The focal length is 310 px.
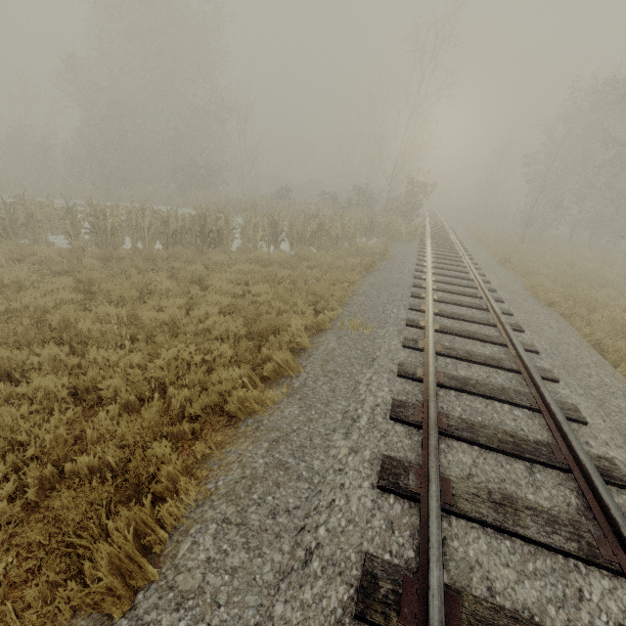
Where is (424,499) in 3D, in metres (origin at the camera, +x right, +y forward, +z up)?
(1.02, 2.86, -1.70)

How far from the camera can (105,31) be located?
90.6 feet

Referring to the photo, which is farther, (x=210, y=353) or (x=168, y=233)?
(x=168, y=233)

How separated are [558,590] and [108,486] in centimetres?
402

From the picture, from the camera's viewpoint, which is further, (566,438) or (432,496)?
(566,438)

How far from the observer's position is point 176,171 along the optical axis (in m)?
29.0

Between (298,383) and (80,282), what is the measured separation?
7.65 metres

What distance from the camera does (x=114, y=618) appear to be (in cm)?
218

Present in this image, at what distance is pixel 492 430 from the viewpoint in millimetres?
3818

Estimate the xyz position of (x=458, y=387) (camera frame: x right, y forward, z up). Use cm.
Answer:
(214, 460, -110)

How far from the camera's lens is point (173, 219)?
12430 mm

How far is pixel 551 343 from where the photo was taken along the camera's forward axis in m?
6.87

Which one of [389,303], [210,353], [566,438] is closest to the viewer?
[566,438]

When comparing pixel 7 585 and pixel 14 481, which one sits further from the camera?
pixel 14 481

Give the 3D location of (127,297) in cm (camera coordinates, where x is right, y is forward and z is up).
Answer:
(-424, 716, 35)

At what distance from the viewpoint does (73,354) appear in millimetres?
5734

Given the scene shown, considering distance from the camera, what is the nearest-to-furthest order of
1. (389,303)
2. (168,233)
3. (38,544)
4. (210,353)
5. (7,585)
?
1. (7,585)
2. (38,544)
3. (210,353)
4. (389,303)
5. (168,233)

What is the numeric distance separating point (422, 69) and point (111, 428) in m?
28.3

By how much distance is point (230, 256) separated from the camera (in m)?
12.2

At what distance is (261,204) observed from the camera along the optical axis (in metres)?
25.1

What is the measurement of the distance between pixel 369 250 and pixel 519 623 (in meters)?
14.1

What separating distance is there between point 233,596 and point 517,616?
6.49 ft
